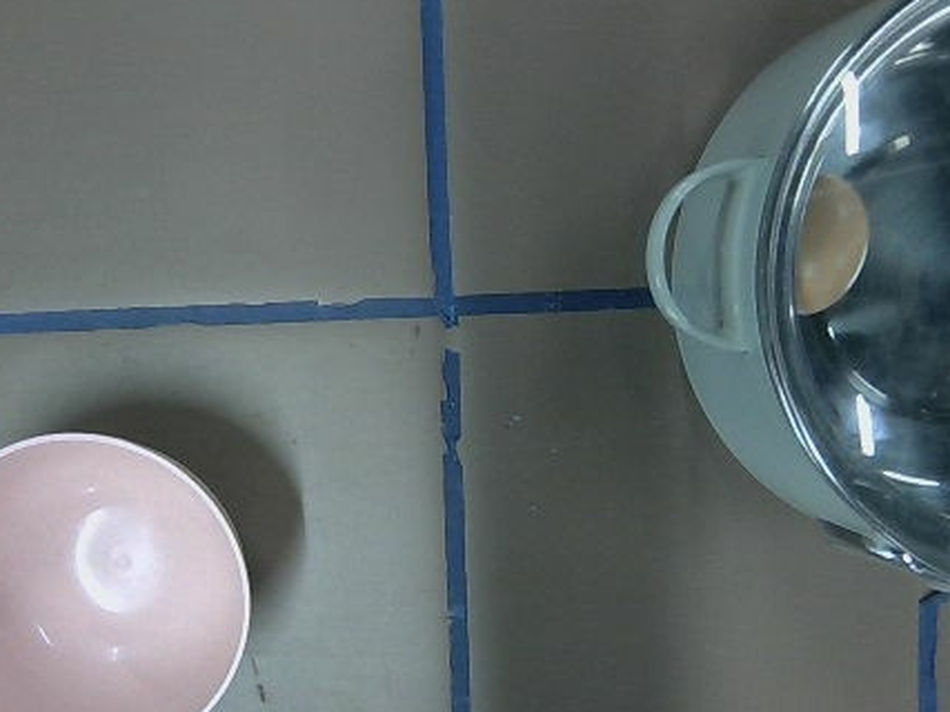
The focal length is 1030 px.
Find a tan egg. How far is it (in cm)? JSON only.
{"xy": [835, 234], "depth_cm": 43.2}
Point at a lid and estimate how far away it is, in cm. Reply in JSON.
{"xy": [939, 272], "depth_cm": 47.2}
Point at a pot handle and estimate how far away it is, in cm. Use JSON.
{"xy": [746, 172], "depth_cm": 38.4}
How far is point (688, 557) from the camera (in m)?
0.523
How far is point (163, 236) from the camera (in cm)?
50.4
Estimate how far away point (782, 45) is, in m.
0.495
